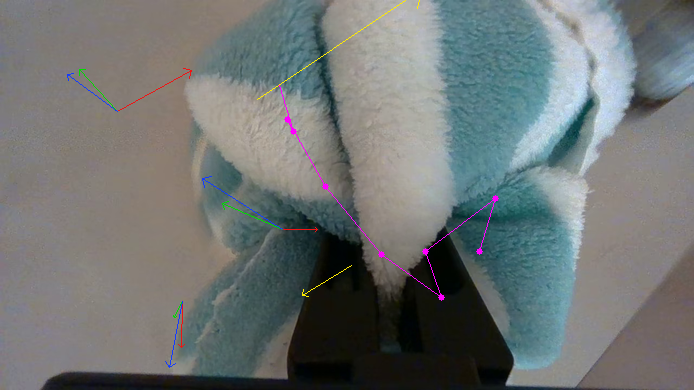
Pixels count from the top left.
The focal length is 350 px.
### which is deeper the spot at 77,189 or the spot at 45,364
The spot at 77,189.

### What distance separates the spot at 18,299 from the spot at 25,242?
About 48 mm.

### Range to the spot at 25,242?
About 287 mm.

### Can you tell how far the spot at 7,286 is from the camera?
About 269 mm.

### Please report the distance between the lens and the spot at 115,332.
About 262 mm.

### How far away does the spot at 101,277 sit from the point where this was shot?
About 280 mm.

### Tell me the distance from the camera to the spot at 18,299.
About 265 mm.

